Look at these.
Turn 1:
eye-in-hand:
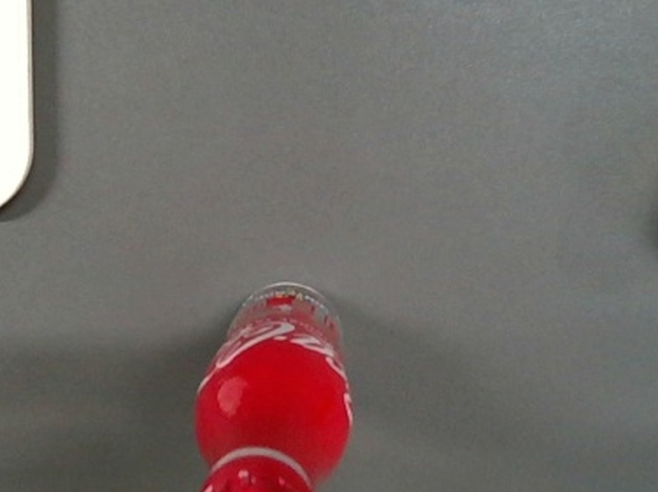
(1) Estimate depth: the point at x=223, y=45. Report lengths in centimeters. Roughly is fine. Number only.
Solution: 30
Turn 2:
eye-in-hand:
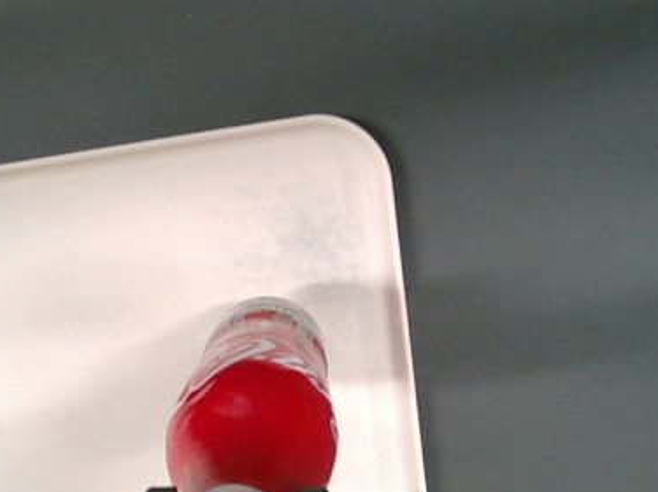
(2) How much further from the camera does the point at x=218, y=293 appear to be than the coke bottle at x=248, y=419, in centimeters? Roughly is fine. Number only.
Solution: 16
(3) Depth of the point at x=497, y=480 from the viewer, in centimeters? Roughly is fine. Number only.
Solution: 35
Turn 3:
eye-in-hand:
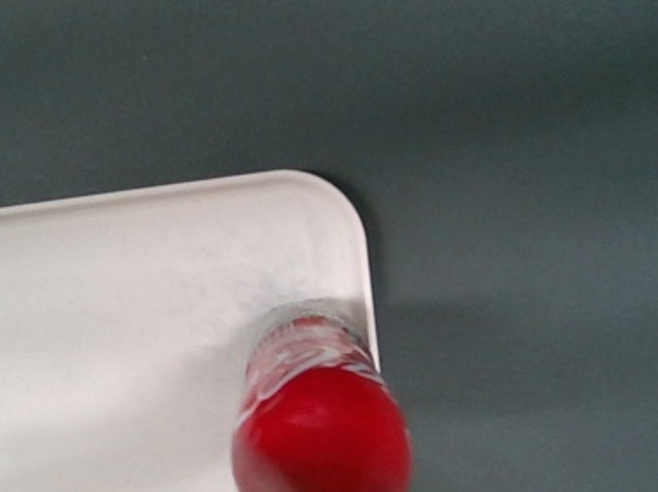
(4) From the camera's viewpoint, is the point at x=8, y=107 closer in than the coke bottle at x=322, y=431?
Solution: No.
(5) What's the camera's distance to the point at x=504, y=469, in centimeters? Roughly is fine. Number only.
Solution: 31
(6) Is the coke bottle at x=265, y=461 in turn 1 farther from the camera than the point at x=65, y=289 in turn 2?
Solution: No.
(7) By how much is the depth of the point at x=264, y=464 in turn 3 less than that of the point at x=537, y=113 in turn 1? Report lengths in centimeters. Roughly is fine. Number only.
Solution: 15
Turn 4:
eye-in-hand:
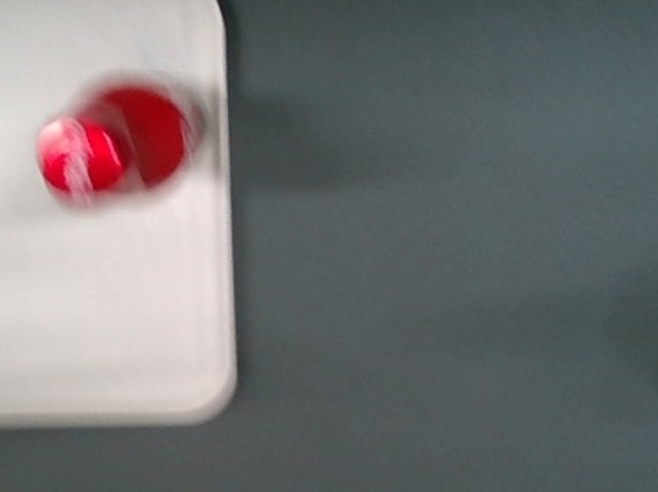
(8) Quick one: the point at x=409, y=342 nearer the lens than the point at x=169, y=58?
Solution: No.
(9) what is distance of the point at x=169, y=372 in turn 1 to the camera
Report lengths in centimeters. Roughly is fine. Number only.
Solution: 32
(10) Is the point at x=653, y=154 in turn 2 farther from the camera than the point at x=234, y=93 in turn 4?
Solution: No.
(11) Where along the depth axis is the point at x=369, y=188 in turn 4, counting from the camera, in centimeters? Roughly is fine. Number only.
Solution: 40
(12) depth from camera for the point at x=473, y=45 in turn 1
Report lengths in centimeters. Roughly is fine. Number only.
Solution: 31
